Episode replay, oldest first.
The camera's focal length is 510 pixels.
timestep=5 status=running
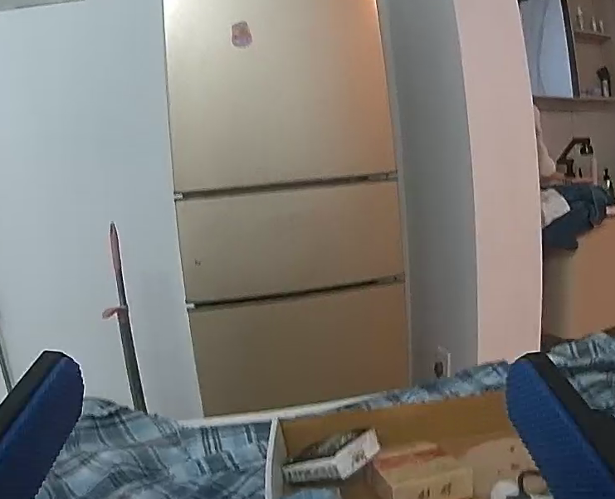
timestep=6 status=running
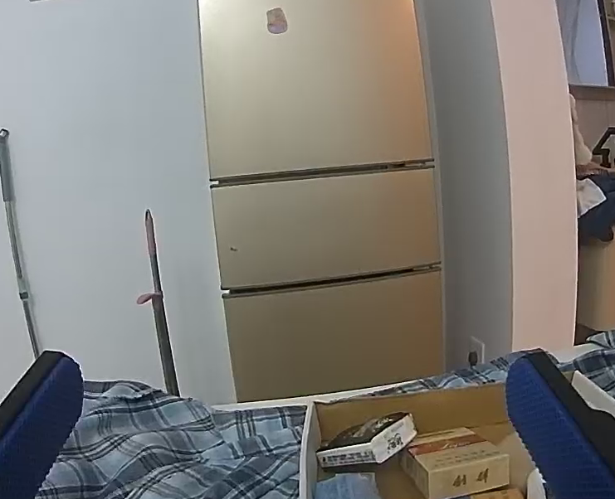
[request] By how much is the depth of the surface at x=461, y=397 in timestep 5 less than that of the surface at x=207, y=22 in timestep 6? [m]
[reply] 0.63 m
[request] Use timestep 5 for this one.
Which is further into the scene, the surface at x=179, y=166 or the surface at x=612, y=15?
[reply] the surface at x=612, y=15
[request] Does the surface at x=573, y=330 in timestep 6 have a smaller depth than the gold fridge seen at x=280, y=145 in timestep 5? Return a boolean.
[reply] false
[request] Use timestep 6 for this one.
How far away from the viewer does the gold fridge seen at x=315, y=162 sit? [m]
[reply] 1.13 m
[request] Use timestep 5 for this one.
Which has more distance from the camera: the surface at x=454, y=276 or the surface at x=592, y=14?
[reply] the surface at x=592, y=14
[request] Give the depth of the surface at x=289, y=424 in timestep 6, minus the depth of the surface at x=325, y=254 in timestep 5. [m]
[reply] -0.73 m
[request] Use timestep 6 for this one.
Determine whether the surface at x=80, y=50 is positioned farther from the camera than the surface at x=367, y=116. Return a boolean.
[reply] true
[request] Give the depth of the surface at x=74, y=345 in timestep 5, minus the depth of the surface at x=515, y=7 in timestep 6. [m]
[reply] 0.31 m
